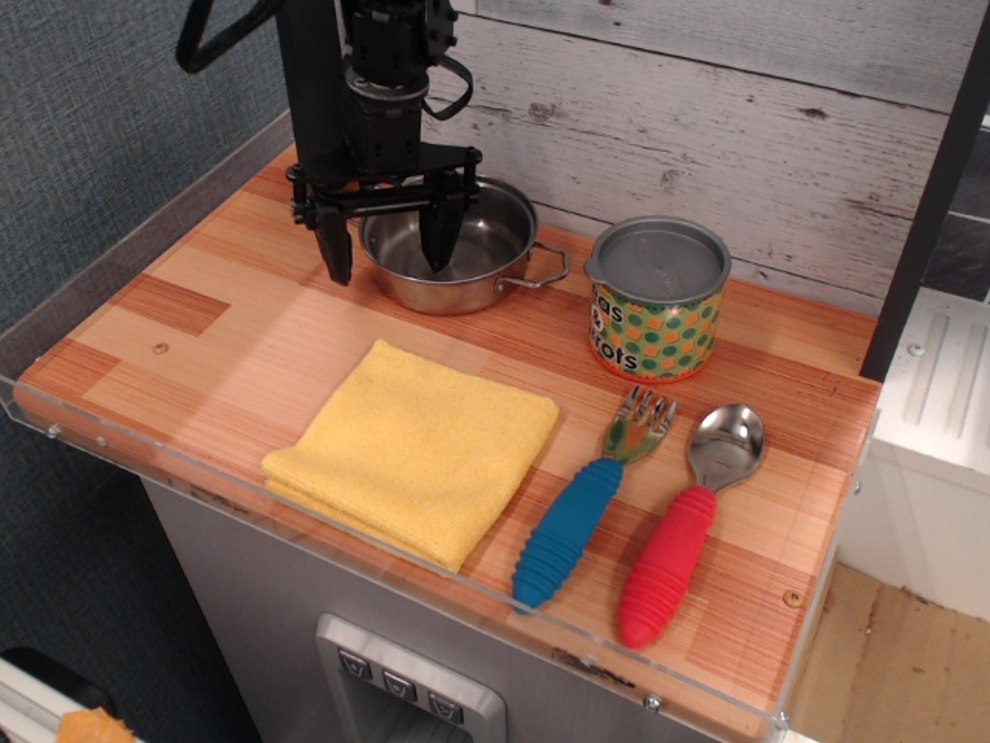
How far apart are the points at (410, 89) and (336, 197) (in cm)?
7.3
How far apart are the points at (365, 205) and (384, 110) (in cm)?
5.6
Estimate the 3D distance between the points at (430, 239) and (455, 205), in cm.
3.1
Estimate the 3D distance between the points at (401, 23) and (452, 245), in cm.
12.8
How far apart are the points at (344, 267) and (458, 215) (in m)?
0.067
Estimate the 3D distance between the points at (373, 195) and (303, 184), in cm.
3.7
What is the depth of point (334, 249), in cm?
49.0
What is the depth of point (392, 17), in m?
0.421
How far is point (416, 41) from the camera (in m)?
0.435
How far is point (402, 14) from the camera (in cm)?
42.5
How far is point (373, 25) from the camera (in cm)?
42.6
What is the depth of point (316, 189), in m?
0.476
